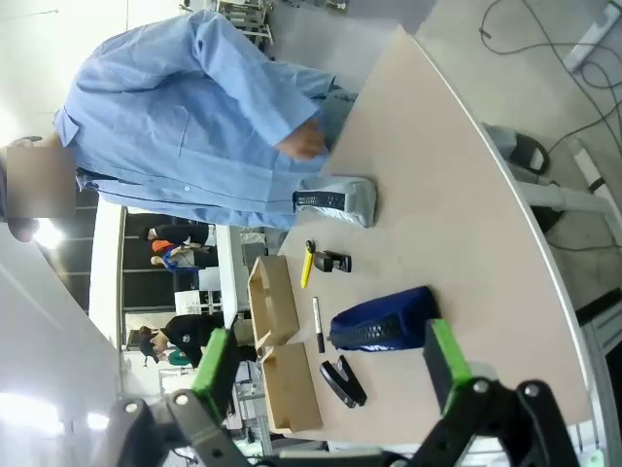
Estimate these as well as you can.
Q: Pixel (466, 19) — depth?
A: 122.6 cm
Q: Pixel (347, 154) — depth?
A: 67.6 cm
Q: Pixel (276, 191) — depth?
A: 85.0 cm
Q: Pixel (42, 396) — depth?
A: 199.7 cm
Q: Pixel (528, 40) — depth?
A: 97.6 cm
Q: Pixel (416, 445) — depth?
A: 47.8 cm
